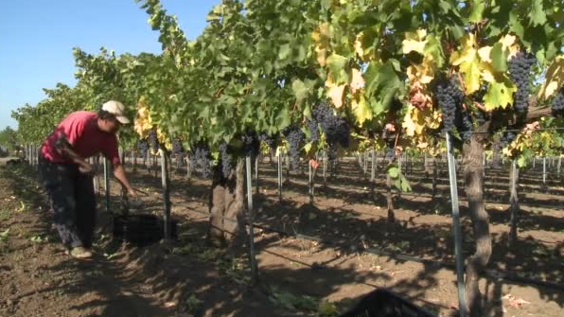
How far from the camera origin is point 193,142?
6.10 metres

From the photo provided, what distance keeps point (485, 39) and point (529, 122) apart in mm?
693

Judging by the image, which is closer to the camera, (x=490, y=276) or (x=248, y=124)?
(x=248, y=124)

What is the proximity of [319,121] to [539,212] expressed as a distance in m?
10.6

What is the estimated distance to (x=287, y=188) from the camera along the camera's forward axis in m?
17.2

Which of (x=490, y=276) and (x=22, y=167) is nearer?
(x=490, y=276)

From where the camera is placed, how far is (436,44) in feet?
7.64

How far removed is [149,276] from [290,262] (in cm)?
225

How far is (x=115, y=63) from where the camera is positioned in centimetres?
766

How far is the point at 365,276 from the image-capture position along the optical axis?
6434mm

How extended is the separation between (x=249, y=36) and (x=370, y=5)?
2056 millimetres

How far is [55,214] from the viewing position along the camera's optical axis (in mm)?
4754

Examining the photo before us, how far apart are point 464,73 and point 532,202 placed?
1383 cm

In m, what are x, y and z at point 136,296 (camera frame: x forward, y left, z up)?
(4.55, 1.28, -1.22)

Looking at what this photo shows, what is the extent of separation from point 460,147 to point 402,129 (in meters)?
0.39

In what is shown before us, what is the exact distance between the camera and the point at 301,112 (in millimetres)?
3780

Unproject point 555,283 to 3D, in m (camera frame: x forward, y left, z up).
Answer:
(5.90, -3.11, -1.42)

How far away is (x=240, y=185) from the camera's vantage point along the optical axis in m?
6.12

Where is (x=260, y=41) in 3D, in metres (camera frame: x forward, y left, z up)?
(3.70, 0.15, 0.84)

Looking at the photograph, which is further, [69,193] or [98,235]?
[98,235]

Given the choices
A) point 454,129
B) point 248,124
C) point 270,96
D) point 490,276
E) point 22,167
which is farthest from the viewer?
point 22,167

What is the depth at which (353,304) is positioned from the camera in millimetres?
4863

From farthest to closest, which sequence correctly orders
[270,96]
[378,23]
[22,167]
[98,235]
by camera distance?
1. [22,167]
2. [98,235]
3. [270,96]
4. [378,23]
